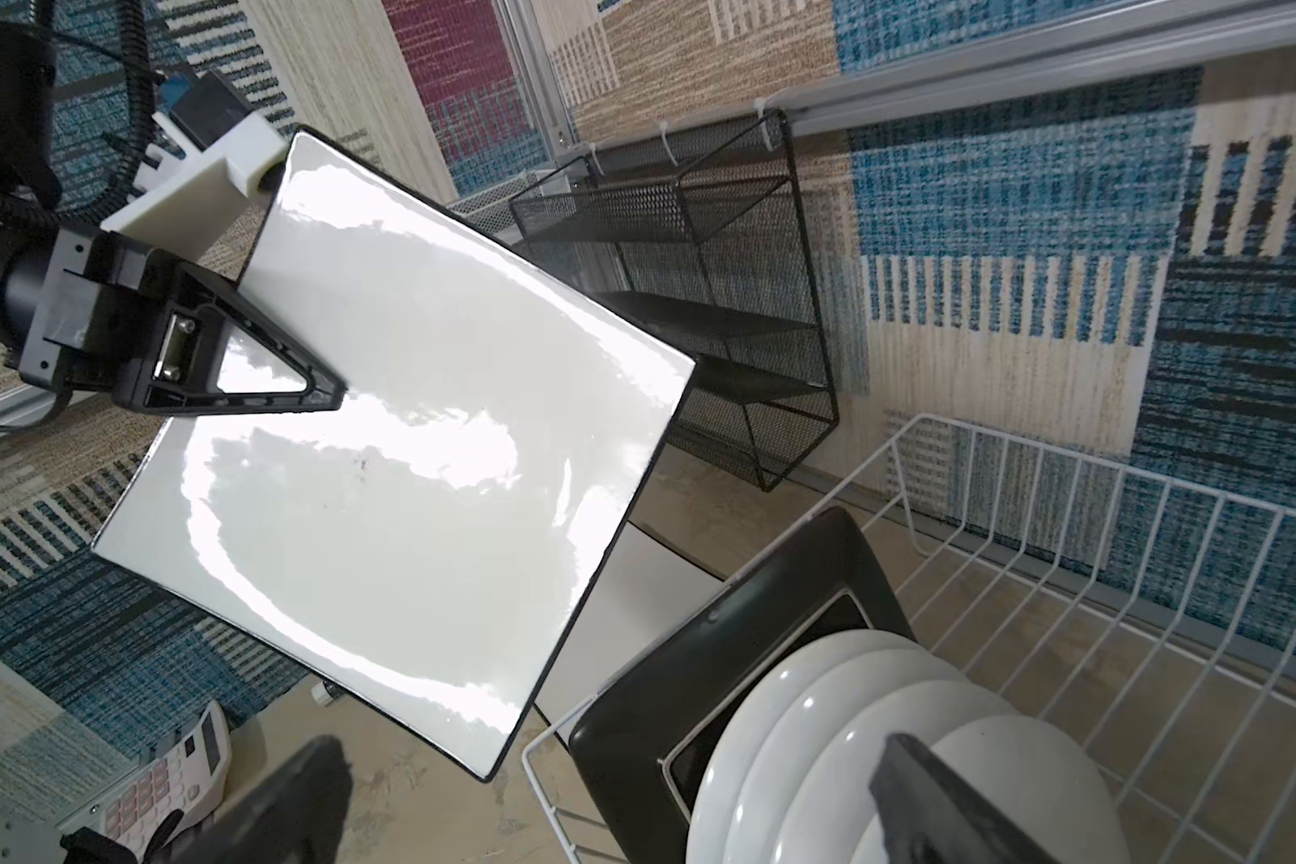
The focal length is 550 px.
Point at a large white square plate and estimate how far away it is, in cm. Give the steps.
Pixel: (397, 534)
Opposite edges: (280, 649), (512, 253)
Size in the image = sqrt((512 - 280)**2 + (649 - 253)**2) = 459 px
Real size ~ 21.3 cm
Distance = focal length * real size / size in the image = 550 * 21.3 / 459 = 25.5 cm
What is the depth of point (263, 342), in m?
0.257
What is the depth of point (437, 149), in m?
0.691
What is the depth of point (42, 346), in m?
0.215
